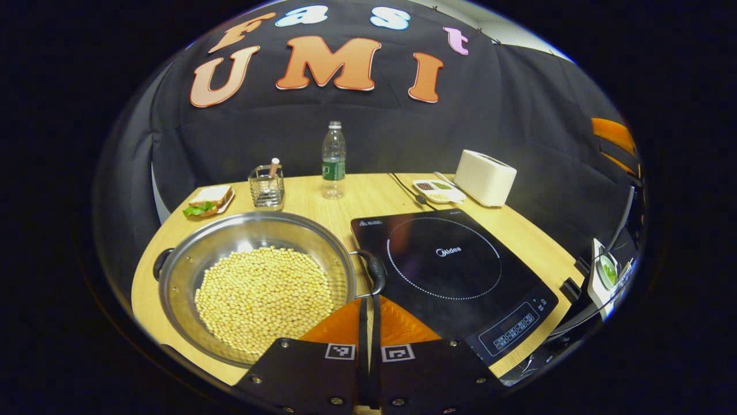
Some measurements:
How much distance separates the camera from the divided dish at pixel (437, 190)?
1) 54 centimeters
2) 96 centimeters
1)
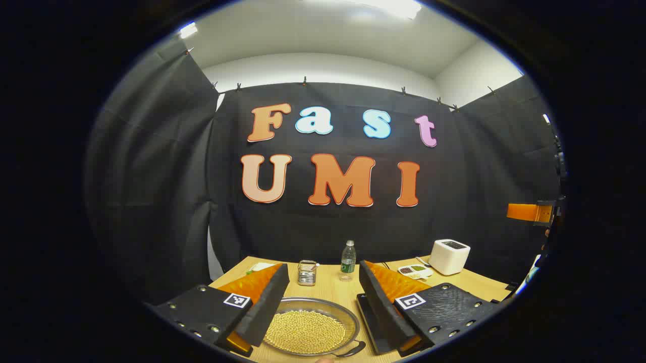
How much distance separates the camera from the spot at pixel (270, 230)?
1) 89 centimeters
2) 421 centimeters
3) 41 centimeters
4) 193 centimeters
1)
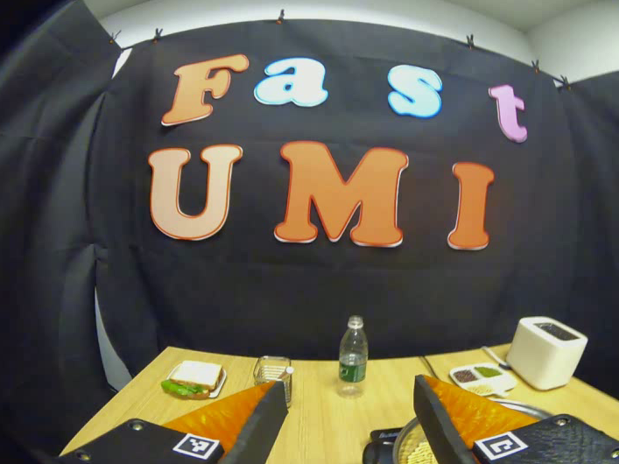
How much distance separates the camera from the wooden table at pixel (320, 452)?
1) 27 centimeters
2) 14 centimeters
1)
